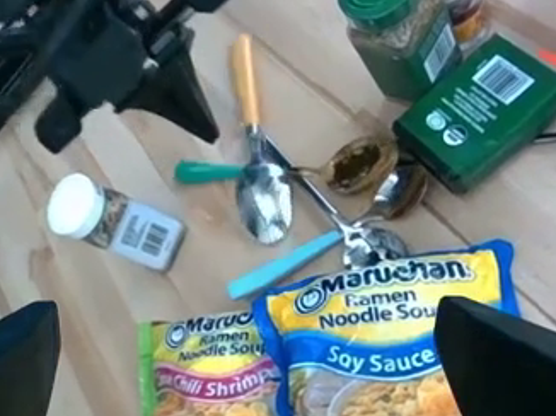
how wide would u say the white-lidded spice jar near (96, 215) is
Answer: 1.5in
ok so the green box near (497, 101) and the white-lidded spice jar near (96, 215), which one is further away from the camera in this shot
Answer: the white-lidded spice jar
What depth does the camera see the green-lidded jar near (391, 2) at?
Answer: 11.4in
